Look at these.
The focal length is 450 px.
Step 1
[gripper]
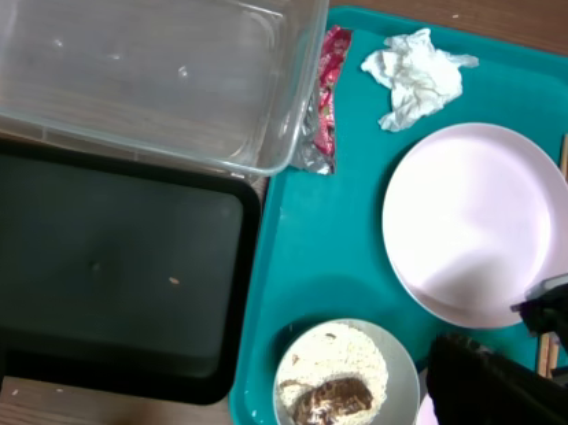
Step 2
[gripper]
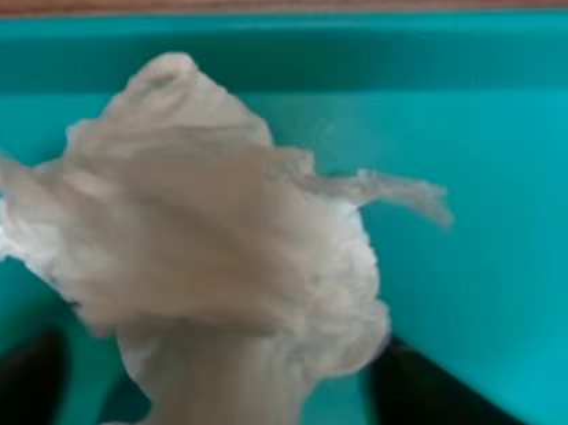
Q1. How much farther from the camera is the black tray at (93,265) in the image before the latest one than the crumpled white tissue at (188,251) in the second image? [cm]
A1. 30.8

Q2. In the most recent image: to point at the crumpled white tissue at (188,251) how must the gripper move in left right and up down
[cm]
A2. 0.5 left / 2.3 up

